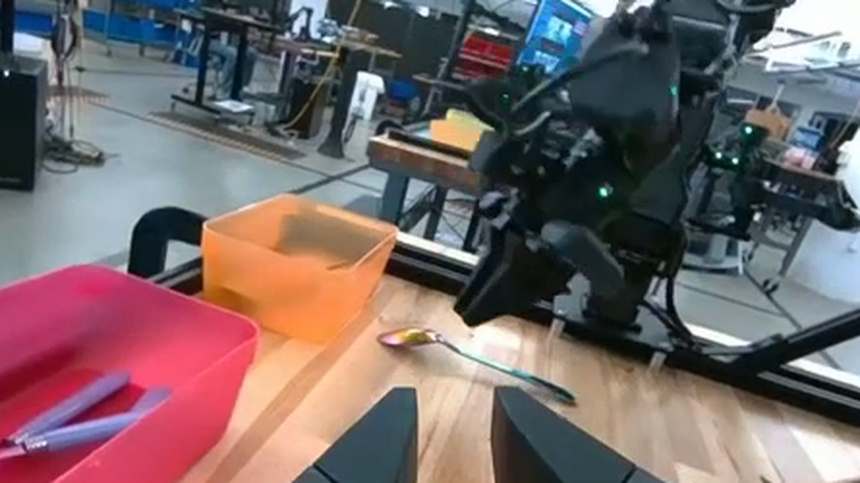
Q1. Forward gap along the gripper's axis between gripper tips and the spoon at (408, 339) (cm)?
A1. Roughly 40.1 cm.

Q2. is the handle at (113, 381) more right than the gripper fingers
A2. No.

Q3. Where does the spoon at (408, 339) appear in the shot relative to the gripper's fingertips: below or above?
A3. In the shot, the spoon at (408, 339) is above the gripper's fingertips.

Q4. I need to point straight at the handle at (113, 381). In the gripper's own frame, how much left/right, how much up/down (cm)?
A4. Go 18.7 cm left and 11.3 cm down.

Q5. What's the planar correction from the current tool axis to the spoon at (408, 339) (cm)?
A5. It's 0.9 cm left and 15.3 cm down.

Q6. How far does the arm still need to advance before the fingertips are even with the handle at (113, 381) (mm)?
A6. About 239 mm along the axis.

